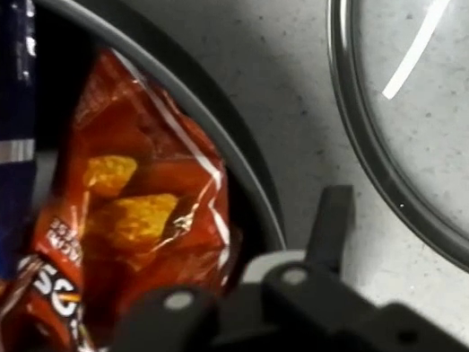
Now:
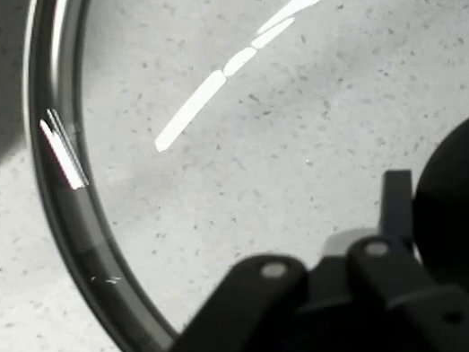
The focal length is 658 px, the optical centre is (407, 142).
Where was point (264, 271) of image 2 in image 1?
on the gripper
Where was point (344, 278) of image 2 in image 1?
on the gripper
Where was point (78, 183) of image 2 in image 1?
out of view
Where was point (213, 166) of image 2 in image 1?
out of view
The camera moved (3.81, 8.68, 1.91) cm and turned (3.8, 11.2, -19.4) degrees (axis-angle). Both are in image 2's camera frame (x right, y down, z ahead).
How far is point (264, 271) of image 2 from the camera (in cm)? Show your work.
Match in image 1: it moves with the camera, so can't triangulate
Depth ≈ 11.5 cm
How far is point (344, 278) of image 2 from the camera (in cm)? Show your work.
Match in image 1: it moves with the camera, so can't triangulate
Depth ≈ 12.3 cm
